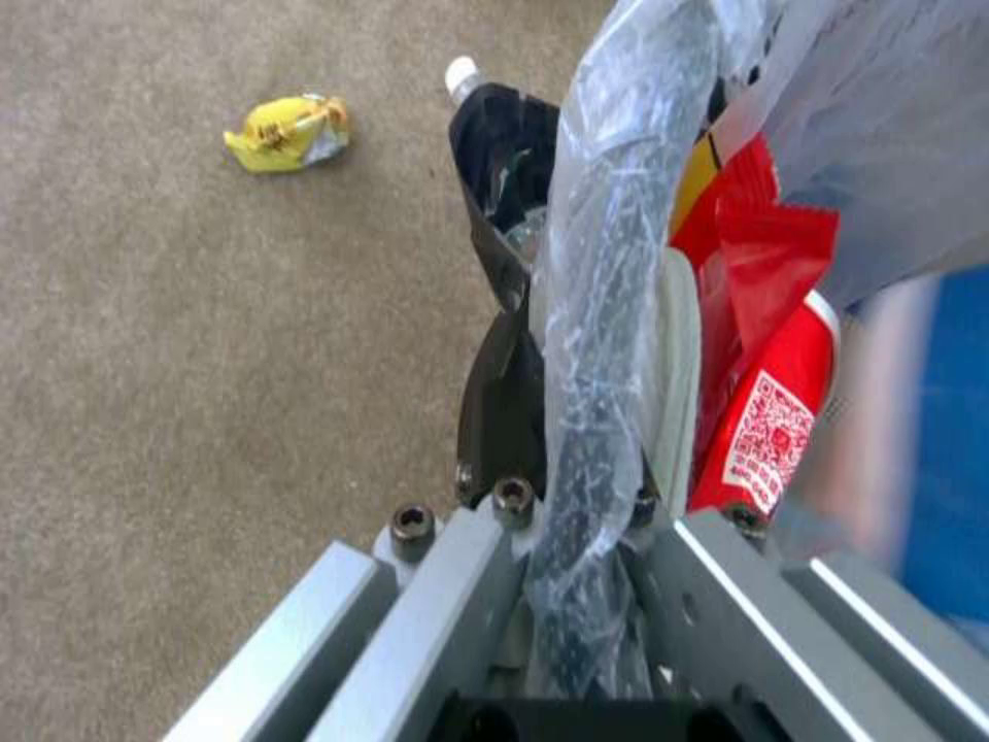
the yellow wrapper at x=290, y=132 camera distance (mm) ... 409
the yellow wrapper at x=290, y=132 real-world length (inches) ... 4
